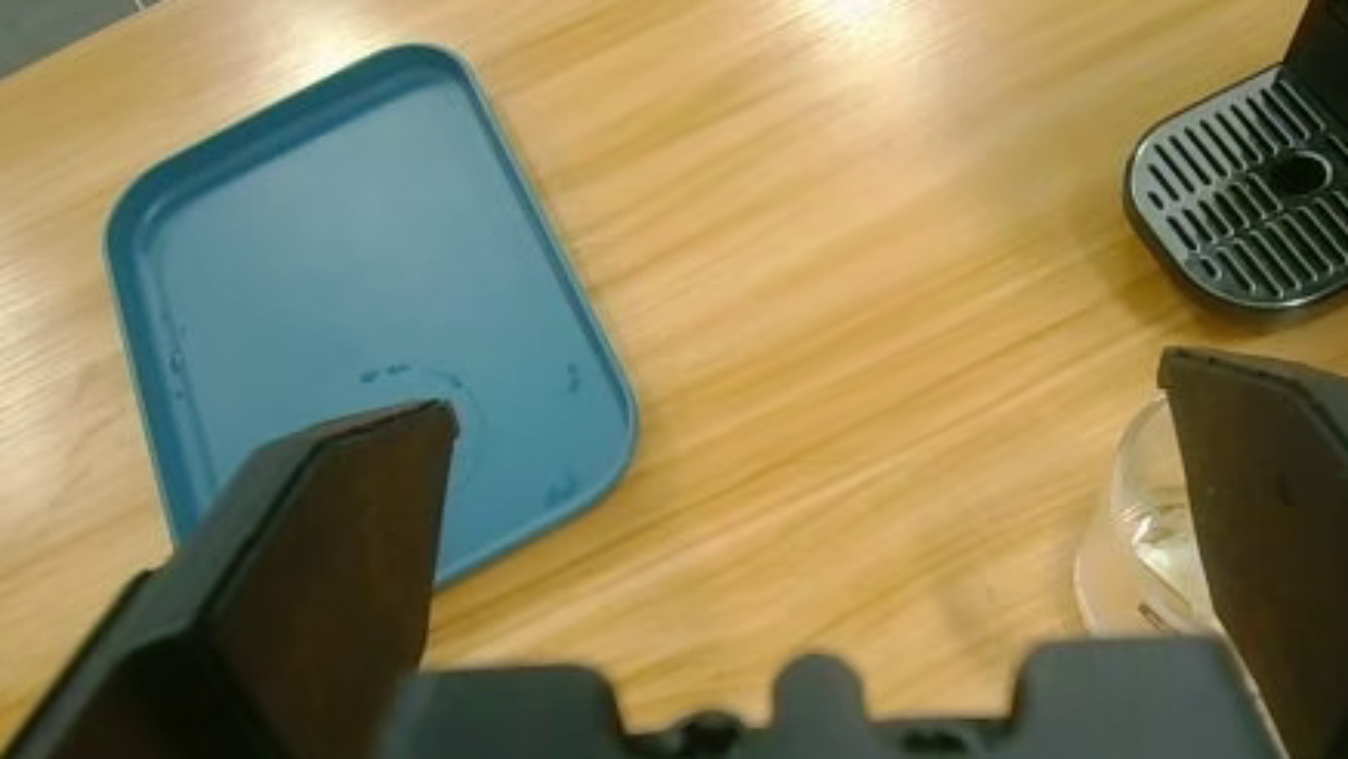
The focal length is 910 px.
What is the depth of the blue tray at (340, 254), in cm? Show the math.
Physical size ≈ 17.1 cm
Opposite edges: (153, 446), (556, 244)
Apparent size = √((556 - 153)² + (446 - 244)²) = 451 px
Depth = focal length × physical size / apparent size = 910 × 17.1 / 451 = 34.5 cm
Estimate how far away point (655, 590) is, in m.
0.312
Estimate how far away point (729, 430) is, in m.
0.329
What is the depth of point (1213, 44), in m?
0.359
